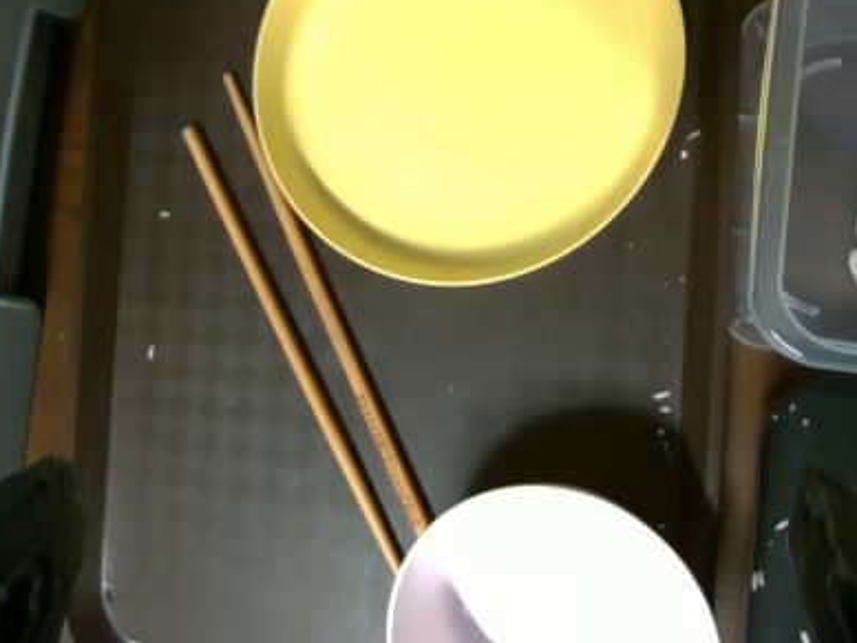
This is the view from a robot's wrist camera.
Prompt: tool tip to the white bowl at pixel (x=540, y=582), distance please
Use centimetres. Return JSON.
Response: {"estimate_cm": 23.2}

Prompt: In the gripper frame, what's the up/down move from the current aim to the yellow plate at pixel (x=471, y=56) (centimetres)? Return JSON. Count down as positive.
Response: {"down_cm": -2.2}

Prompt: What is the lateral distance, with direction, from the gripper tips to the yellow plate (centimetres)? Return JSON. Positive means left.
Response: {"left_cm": -1.7}

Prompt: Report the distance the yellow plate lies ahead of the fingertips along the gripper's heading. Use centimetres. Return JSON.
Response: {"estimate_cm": 25.5}

